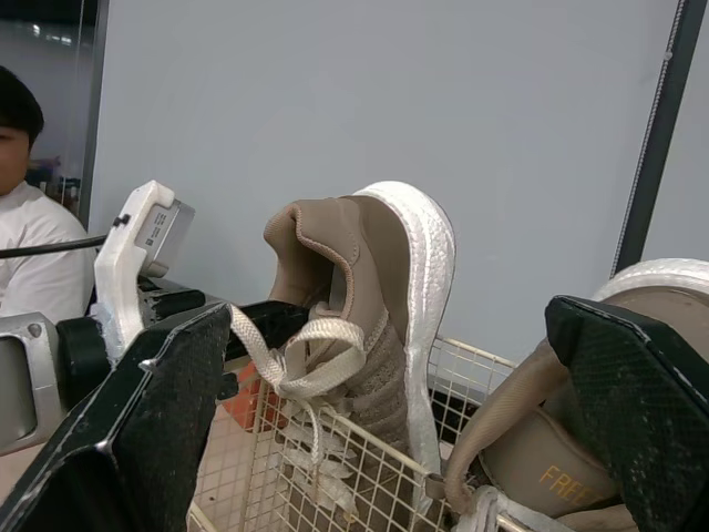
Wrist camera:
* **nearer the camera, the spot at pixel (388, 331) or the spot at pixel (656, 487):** The spot at pixel (656, 487).
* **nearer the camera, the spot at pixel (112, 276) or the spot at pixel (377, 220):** The spot at pixel (112, 276).
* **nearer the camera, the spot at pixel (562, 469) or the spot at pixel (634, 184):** The spot at pixel (562, 469).
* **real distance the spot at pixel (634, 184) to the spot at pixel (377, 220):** 562 mm.
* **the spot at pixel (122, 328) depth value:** 188 mm.
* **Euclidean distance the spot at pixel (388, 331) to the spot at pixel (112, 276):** 136 mm.
